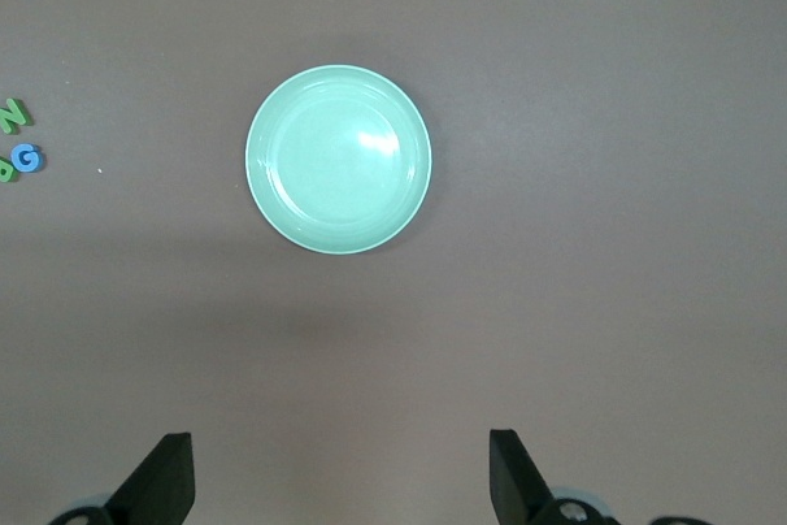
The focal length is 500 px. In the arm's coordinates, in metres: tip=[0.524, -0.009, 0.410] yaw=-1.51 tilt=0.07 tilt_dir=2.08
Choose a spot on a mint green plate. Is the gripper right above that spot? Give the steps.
Mint green plate: at (338, 156)
Where the gripper would land: (384, 256)
Gap right in the picture ≈ -0.049 m
Gap up in the picture ≈ 0.111 m
Picture right, in the arm's axes = (cos(yaw), sin(yaw)) = (cos(-1.51), sin(-1.51)) = (0.061, -0.998)
Picture up, in the arm's axes = (-sin(yaw), cos(yaw)) = (0.998, 0.061)
Move = gap right × picture right + gap up × picture up = -0.049 × (0.061, -0.998) + 0.111 × (0.998, 0.061) = (0.108, 0.056) m
New position = tip + move = (0.524, -0.009) + (0.108, 0.056) = (0.632, 0.047) m
Length of the move = √(0.108² + 0.056²) = 0.122 m
Lined up (within 0.02 m)? 0.122 ≥ 0.02, so no
